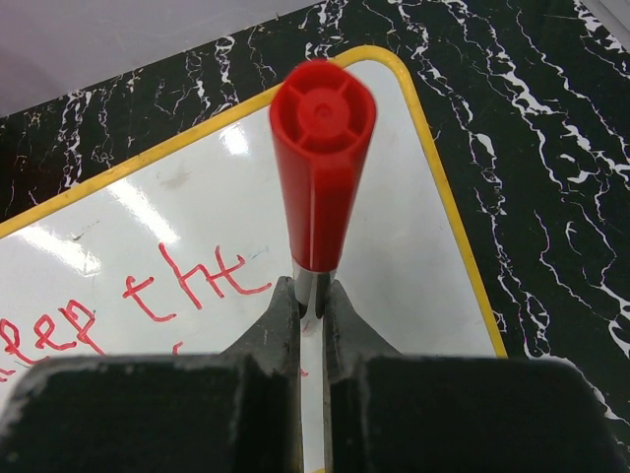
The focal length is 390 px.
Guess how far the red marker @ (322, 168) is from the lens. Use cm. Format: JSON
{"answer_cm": 5.2}
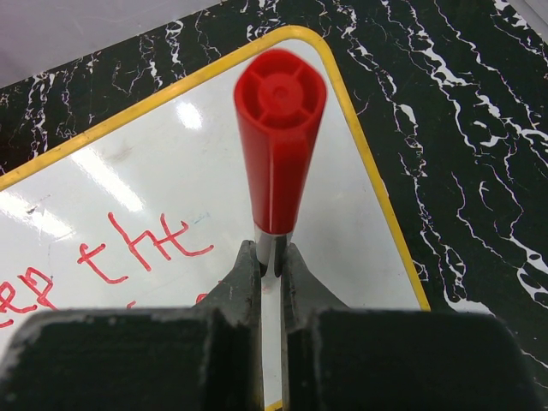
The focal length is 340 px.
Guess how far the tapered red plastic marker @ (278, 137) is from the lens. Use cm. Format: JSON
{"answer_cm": 5.1}
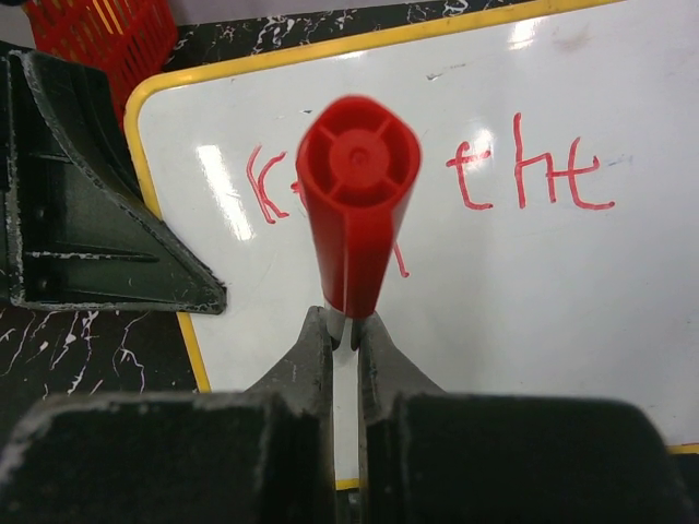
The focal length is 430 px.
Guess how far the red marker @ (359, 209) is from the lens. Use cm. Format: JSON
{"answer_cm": 5.3}
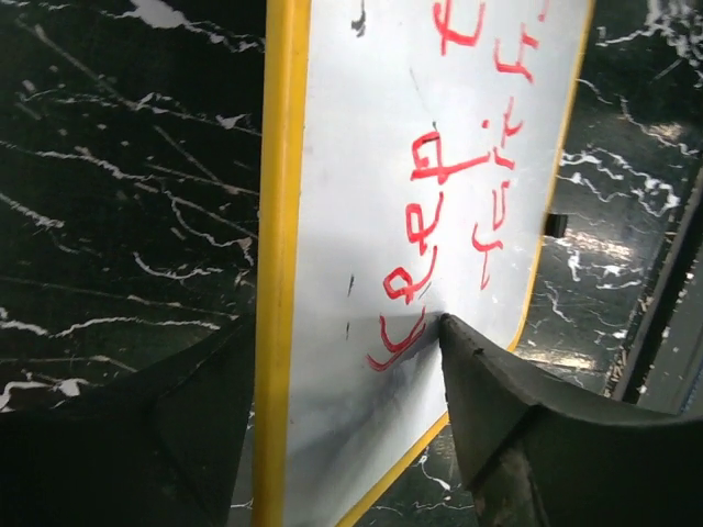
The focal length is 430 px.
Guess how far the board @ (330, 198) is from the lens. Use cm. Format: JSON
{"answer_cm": 8.4}
